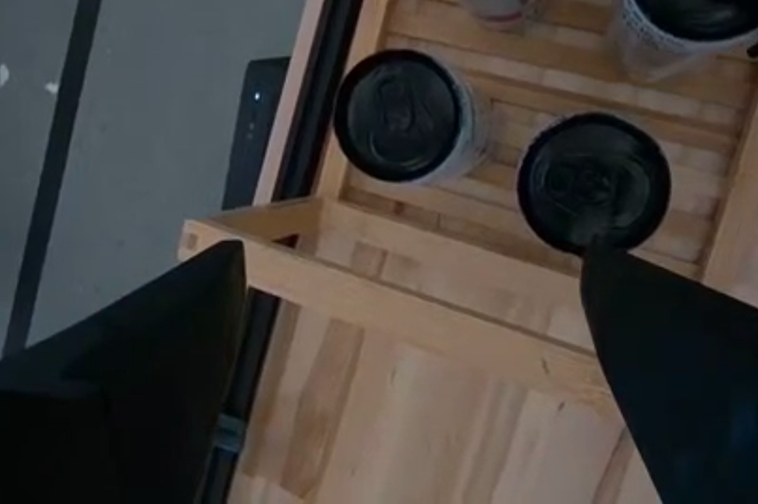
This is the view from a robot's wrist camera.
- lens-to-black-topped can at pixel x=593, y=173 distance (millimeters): 225
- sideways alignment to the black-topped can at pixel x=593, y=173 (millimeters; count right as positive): 70
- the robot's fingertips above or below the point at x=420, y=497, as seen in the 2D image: above
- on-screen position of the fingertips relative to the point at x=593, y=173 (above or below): below
